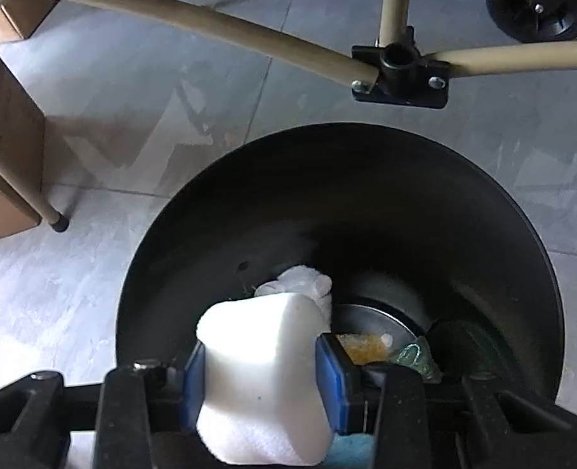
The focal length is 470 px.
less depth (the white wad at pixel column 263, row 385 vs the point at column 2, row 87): The white wad at pixel column 263, row 385
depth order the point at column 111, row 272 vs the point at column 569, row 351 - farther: The point at column 111, row 272
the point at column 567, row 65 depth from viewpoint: 18.1 centimeters
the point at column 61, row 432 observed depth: 7.7 centimeters
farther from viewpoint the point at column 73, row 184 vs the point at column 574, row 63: The point at column 73, row 184
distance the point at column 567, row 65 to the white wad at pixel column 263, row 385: 19.1 centimeters
